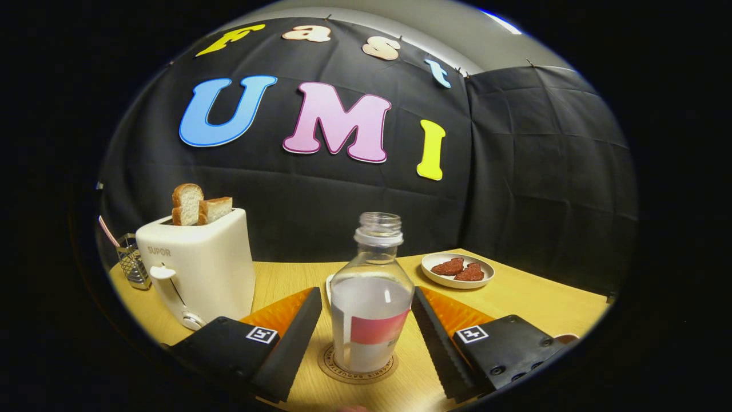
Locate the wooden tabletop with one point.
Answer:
(532, 304)

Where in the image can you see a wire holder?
(133, 263)

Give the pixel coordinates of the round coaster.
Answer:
[343, 367]

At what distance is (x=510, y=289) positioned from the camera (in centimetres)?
31.5

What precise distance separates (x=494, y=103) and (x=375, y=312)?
4.339 feet

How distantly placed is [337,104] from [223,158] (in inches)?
15.16

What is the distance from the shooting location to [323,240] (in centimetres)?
53.6

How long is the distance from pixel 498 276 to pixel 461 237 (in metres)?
0.563

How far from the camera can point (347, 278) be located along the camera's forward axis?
115 millimetres

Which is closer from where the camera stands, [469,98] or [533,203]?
[533,203]

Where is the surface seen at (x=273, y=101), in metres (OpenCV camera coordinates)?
(-0.284, -0.369, 0.390)

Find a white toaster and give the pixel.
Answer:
(197, 266)

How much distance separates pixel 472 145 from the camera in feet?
2.950

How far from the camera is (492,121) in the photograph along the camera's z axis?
31.62 inches

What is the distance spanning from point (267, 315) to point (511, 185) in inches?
41.18

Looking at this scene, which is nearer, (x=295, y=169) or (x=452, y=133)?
(x=295, y=169)

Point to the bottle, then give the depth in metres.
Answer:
(370, 297), 0.105 metres

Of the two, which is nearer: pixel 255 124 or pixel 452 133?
pixel 255 124

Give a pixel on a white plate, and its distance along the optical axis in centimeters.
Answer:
[457, 270], 40.4 centimeters

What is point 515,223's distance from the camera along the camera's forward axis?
0.731 metres

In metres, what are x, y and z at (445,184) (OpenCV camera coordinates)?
(0.328, -0.149, 0.794)

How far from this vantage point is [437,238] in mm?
815

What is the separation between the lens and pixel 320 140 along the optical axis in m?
0.487
